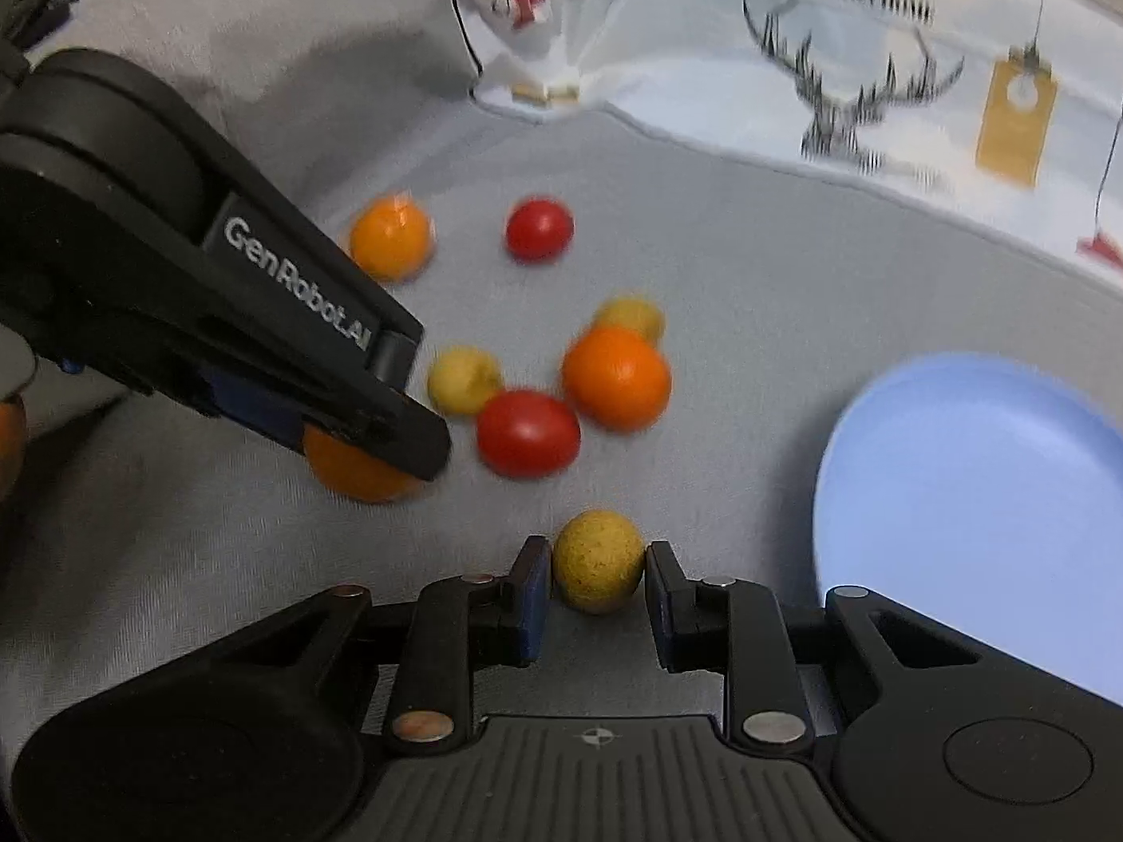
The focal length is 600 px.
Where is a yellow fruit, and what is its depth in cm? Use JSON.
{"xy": [634, 312], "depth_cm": 23.2}
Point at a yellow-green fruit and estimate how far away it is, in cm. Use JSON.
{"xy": [598, 554], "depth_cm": 13.7}
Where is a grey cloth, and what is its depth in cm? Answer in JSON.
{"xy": [181, 528], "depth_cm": 17.4}
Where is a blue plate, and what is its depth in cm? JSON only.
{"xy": [979, 496], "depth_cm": 19.8}
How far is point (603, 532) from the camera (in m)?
0.141
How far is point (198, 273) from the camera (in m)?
0.062
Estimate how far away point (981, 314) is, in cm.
27.6
